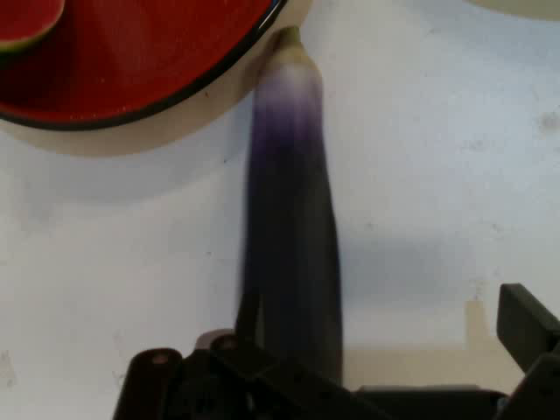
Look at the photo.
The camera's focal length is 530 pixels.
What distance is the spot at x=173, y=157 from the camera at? It's 27.9 cm away.
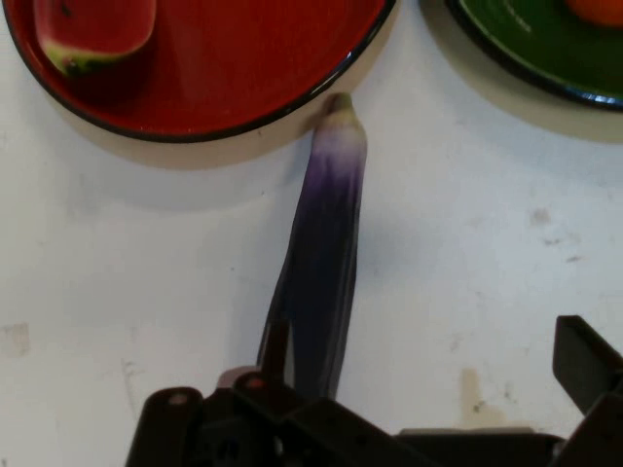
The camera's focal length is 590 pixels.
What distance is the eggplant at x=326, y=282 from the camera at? It's 28.8 cm away.
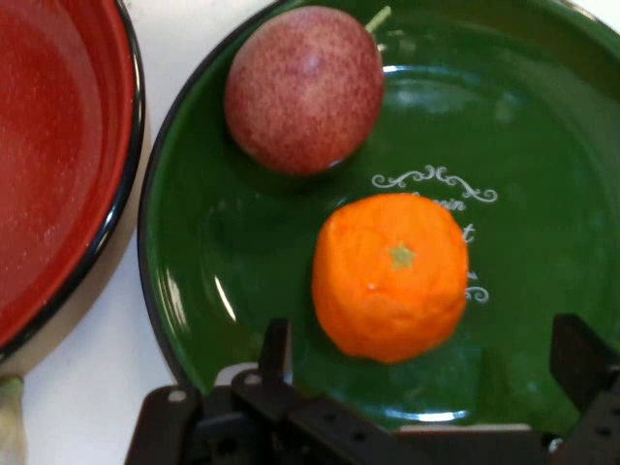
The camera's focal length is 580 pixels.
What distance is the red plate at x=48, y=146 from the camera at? It's 27.1 cm away.
